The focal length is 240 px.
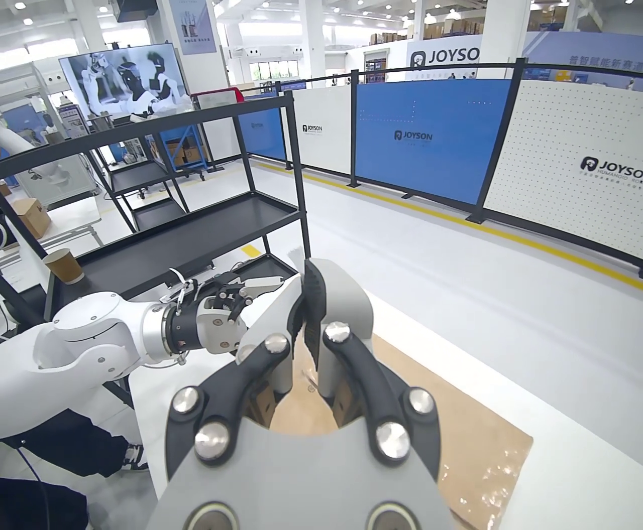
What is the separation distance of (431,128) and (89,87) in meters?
3.50

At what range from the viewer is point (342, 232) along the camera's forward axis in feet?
6.64

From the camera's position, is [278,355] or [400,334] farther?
[400,334]

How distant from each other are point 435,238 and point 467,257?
0.943 feet

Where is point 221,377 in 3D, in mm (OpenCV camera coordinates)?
(-28, 36, 75)

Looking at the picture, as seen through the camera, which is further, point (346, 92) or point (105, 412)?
point (346, 92)

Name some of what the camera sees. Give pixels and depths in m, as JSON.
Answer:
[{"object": "paper cup", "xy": [64, 265], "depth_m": 0.608}]

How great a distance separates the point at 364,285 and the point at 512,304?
0.84 metres

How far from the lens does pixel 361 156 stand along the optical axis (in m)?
2.56

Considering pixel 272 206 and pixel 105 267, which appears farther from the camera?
pixel 272 206

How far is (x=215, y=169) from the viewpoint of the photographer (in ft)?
10.65

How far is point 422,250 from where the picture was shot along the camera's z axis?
69.70 inches

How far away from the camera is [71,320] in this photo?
267 millimetres

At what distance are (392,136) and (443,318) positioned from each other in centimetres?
177.0

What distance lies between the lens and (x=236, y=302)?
299mm

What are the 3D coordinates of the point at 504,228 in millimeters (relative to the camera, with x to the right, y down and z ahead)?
(1575, -281, 1943)

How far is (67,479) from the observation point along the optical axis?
862 millimetres

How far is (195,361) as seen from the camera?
53.8 centimetres
